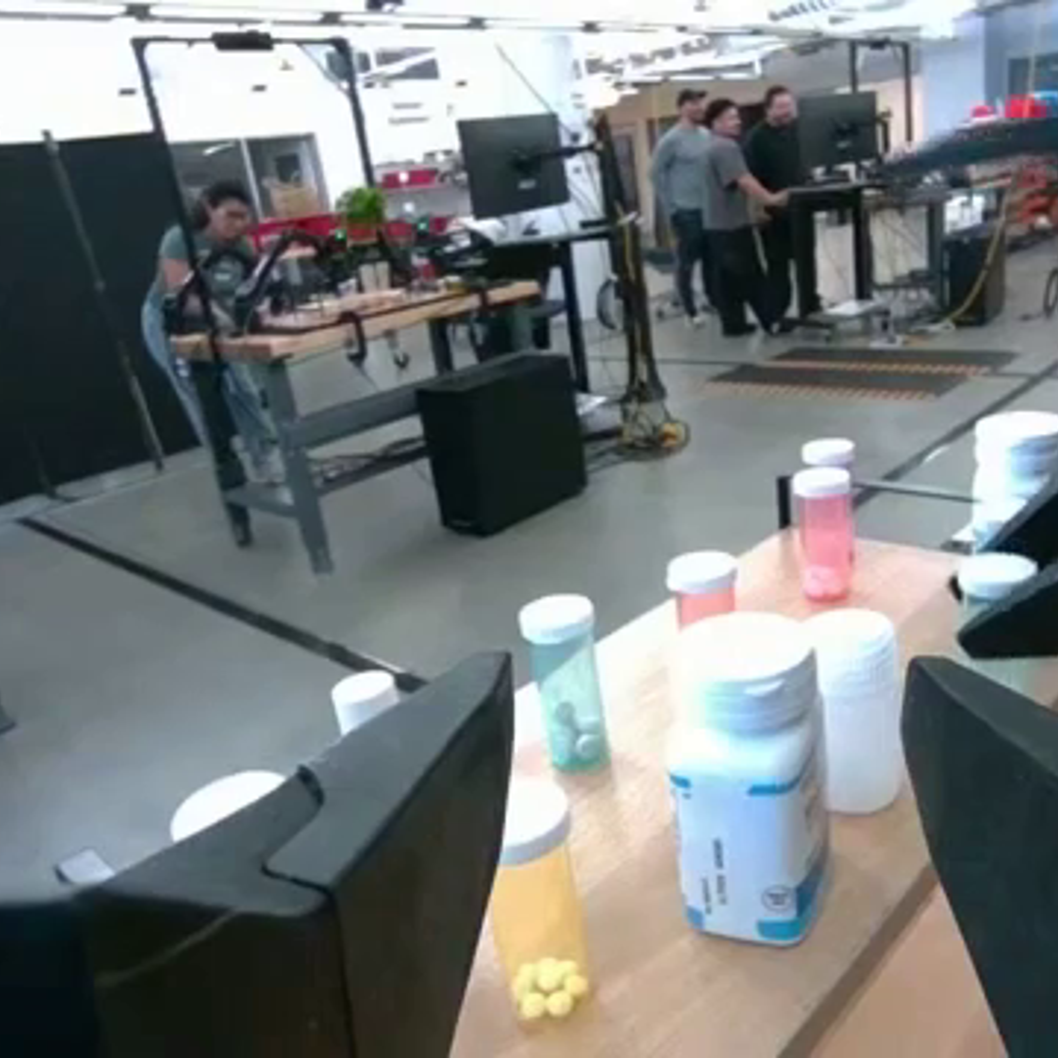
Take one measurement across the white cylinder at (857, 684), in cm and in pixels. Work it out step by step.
Actual size ≈ 6.6 cm
Opposite edges: (848, 609), (872, 810)
Apparent size = √((872 − 848)² + (810 − 609)²) = 202 px
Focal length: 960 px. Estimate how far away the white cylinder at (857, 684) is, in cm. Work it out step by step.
Distance = focal length × actual size / apparent size = 960 × 6.6 / 202 = 31.4 cm
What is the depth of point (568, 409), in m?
3.617
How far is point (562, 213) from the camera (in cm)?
420.6
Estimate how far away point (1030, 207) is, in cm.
561.1
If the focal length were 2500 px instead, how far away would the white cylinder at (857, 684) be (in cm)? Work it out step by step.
Distance = focal length × actual size / apparent size = 2500 × 6.6 / 202 = 81.7 cm
